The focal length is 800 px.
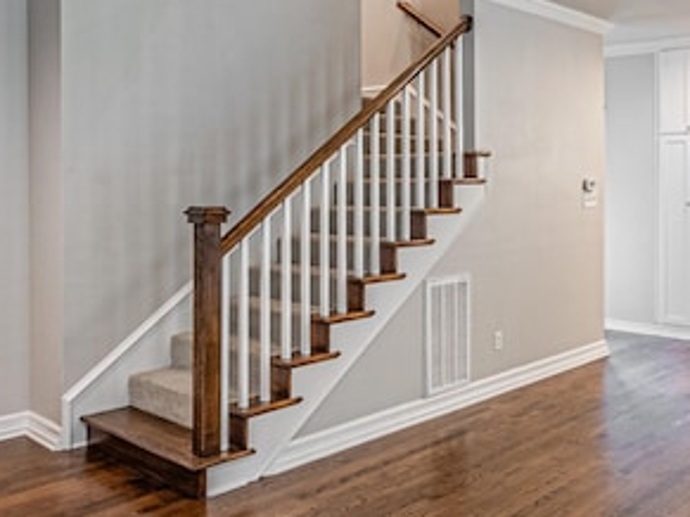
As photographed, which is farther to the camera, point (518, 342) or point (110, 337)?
point (518, 342)

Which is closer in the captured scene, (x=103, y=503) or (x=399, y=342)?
(x=103, y=503)

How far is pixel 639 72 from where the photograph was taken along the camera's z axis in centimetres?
696

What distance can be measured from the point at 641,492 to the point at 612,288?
410cm

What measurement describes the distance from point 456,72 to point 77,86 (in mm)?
2151

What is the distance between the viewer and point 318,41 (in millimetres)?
5382

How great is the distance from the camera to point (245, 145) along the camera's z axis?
16.6 ft

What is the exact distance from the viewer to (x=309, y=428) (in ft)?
13.7

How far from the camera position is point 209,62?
484 centimetres

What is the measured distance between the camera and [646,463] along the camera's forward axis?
3.85 meters

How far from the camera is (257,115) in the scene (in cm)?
508

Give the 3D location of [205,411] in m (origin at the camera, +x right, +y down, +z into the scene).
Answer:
(-0.59, 0.66, 3.70)

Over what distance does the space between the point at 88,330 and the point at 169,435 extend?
80 cm

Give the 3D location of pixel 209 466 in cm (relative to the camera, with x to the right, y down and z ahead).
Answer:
(-56, 88, 365)

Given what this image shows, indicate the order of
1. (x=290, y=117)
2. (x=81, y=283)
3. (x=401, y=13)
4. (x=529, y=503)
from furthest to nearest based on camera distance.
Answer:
(x=401, y=13), (x=290, y=117), (x=81, y=283), (x=529, y=503)

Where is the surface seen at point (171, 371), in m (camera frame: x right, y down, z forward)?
(-0.91, 0.60, 4.62)

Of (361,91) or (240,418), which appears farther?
(361,91)

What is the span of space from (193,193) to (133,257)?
1.67 feet

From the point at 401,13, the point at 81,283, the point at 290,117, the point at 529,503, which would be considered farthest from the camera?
the point at 401,13

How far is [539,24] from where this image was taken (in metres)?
5.35

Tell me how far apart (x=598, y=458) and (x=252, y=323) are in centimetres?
201

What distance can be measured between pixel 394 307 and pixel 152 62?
191cm

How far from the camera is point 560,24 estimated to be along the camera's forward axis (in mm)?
5509
